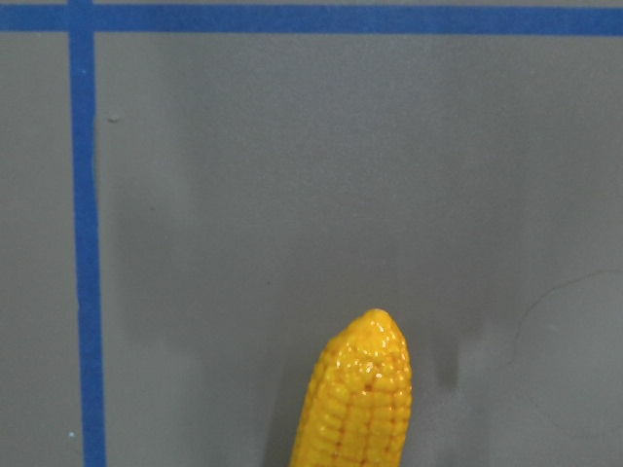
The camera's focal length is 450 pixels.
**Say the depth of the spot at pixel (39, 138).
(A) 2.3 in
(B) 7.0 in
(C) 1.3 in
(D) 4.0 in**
B

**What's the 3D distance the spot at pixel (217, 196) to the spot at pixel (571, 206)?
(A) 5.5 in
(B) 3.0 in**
A

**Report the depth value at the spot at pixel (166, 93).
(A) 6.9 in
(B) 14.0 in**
A

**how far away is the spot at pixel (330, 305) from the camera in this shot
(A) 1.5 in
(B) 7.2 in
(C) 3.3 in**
B

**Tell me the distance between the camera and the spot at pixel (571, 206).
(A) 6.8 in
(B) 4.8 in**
A

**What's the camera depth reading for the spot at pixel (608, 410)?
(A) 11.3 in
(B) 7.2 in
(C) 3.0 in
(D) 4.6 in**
B

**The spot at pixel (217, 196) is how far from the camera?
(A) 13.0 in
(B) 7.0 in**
B

